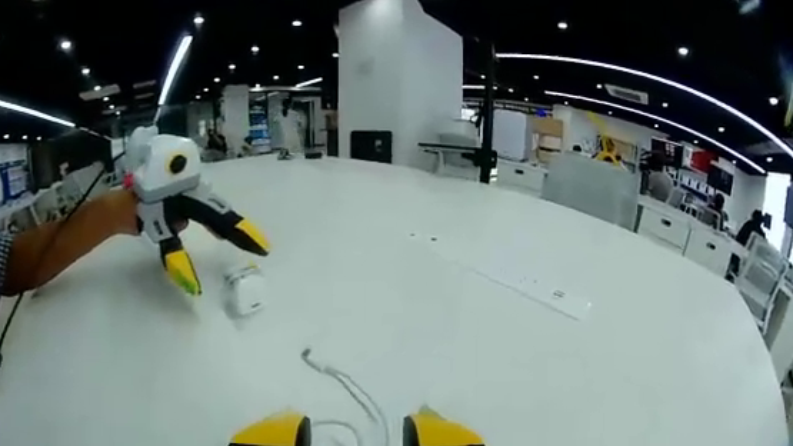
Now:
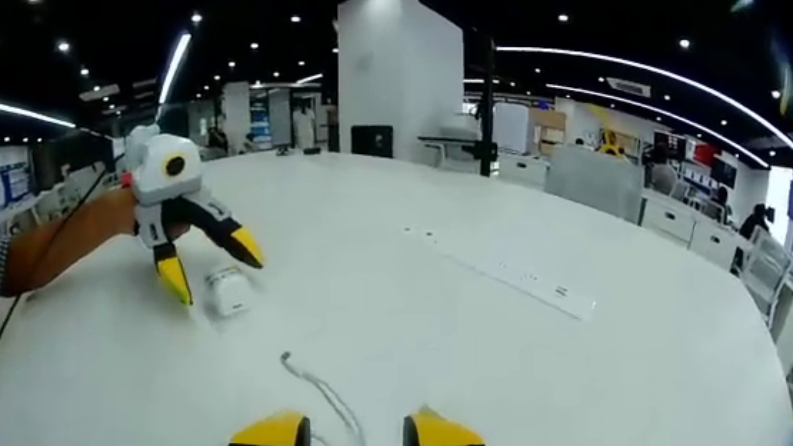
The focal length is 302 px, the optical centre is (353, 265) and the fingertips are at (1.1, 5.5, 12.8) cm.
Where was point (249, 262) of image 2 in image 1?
[254, 250]
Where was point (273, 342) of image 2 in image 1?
[291, 338]
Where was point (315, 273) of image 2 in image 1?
[324, 274]
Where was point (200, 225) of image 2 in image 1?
[201, 219]
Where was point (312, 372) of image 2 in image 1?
[333, 366]
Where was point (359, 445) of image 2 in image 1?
[383, 431]
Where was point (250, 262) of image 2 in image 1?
[256, 250]
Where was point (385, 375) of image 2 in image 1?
[400, 368]
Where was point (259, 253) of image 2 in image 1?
[265, 243]
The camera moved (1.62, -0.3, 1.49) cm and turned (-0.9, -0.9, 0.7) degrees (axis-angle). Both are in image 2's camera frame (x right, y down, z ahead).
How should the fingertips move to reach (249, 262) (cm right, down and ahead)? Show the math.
In image 1: (254, 250)
Lens distortion: too large to triangulate
Depth by eye ~ 29.8 cm
Right of the camera ~ -10.8 cm
Down from the camera ~ -0.4 cm
From the fingertips = (right, down, depth) - fingertips = (-10.8, -0.4, 29.8) - (1.1, 5.5, 12.8) = (-11.9, -5.9, 17.0) cm
Between the fingers? no
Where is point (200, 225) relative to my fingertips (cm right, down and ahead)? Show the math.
In image 1: (201, 219)
Lens distortion: too large to triangulate
Depth by eye ~ 30.0 cm
Right of the camera ~ -16.9 cm
Down from the camera ~ -4.5 cm
From the fingertips = (right, down, depth) - fingertips = (-16.9, -4.5, 30.0) - (1.1, 5.5, 12.8) = (-18.0, -10.0, 17.2) cm
Between the fingers? no
